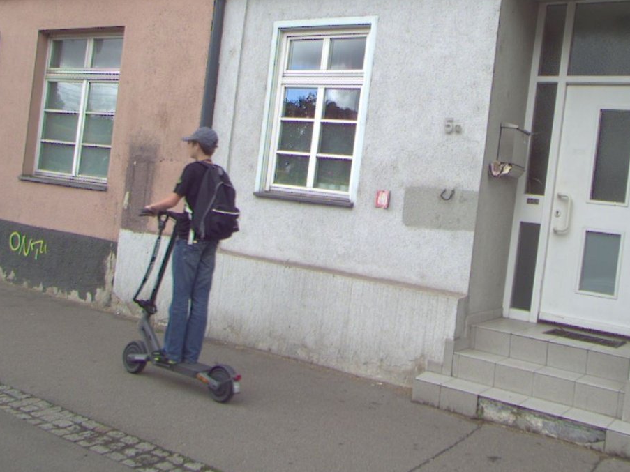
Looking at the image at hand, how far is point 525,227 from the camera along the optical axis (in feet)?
20.3

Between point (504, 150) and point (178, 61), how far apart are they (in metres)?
3.72

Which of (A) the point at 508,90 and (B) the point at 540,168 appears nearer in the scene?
(A) the point at 508,90

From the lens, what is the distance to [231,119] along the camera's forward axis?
23.5 ft

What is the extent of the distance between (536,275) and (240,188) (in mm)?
3926

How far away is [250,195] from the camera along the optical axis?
498 cm

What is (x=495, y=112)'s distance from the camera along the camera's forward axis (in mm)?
5607

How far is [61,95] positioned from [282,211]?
3.94 metres

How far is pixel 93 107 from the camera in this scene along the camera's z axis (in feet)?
28.0

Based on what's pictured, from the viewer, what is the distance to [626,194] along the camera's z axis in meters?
6.72

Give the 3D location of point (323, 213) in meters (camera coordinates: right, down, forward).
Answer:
(0.09, -0.20, 6.48)

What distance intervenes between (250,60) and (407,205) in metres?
2.34

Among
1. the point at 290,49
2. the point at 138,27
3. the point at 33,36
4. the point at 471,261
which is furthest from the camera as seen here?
the point at 33,36

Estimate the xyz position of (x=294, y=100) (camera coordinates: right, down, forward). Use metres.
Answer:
(-0.20, -1.34, 7.08)

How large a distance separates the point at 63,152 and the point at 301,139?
3385mm

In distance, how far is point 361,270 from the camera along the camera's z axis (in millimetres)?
6192

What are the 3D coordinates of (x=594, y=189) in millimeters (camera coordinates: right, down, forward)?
(2435, -393, 5818)

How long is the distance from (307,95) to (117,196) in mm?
2495

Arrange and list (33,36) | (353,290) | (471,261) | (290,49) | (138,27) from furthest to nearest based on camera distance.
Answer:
1. (33,36)
2. (138,27)
3. (290,49)
4. (353,290)
5. (471,261)

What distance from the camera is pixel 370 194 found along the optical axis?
6161 millimetres

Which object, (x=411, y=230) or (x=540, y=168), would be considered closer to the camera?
(x=411, y=230)

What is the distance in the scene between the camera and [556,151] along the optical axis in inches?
289
